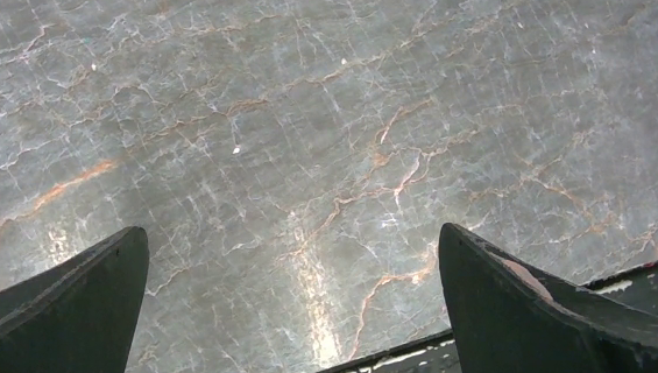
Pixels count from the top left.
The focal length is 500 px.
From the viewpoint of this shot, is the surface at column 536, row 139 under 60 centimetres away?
Yes

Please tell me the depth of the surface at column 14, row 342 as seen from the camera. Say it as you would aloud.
Eight centimetres

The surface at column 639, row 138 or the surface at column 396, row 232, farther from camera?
The surface at column 639, row 138

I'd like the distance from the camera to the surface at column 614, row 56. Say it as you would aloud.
Forty-seven centimetres

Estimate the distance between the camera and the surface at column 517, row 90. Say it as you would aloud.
Forty-three centimetres

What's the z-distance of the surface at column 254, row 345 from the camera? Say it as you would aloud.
Thirty-three centimetres

